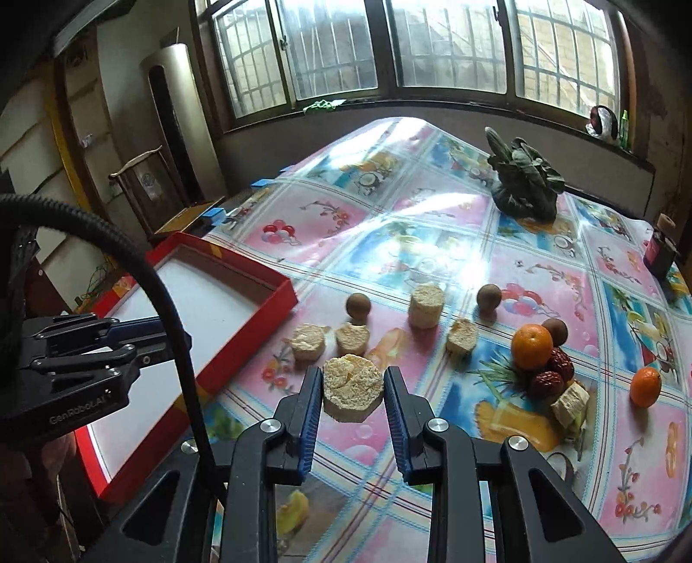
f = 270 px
The spot at (341,118) has a depth from the camera of 1137 millimeters.
The spot at (414,496) is at a depth of 124 millimeters.
From the spot at (344,130) to the spot at (244,210) it is 1138 millimeters.
Measured point to point, the spot at (207,397) and the spot at (414,496) are 165 millimeters apart.
